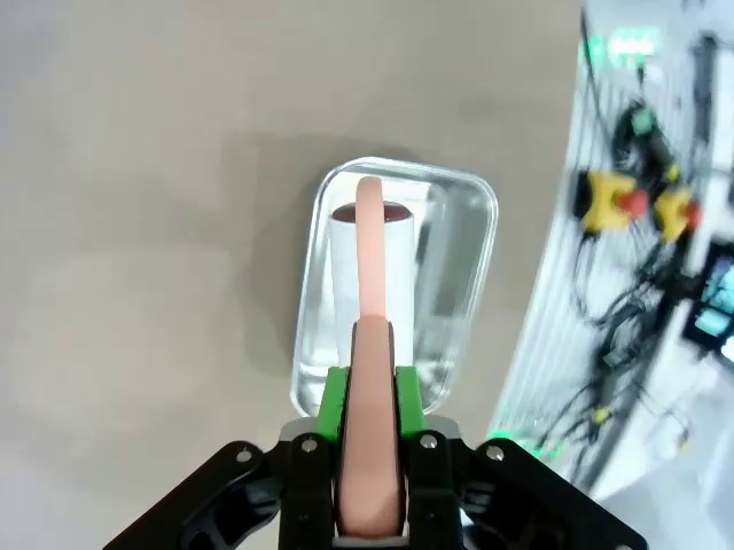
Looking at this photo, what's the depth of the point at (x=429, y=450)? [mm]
It's about 101 mm away.
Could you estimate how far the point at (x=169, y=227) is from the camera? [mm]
It's 256 mm away.
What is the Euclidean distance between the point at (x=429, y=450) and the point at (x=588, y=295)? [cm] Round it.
Somewhere around 64 cm.
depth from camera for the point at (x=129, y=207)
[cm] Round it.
24 cm or so.
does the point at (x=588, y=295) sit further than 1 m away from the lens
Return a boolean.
false
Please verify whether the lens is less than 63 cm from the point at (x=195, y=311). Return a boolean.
true
